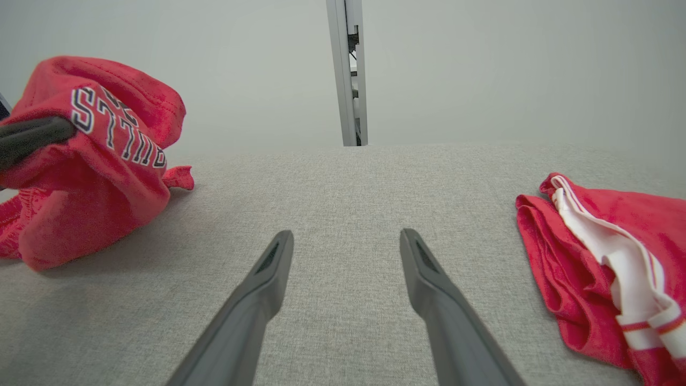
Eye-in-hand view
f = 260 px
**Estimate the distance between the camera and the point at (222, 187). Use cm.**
30.8

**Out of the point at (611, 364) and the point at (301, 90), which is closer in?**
point at (611, 364)

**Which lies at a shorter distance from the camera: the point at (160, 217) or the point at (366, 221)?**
point at (366, 221)

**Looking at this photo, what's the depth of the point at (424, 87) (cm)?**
57.8

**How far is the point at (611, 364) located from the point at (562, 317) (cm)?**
2.9

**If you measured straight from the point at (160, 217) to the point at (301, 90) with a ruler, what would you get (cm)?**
43.5

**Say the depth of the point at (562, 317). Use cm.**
14.5

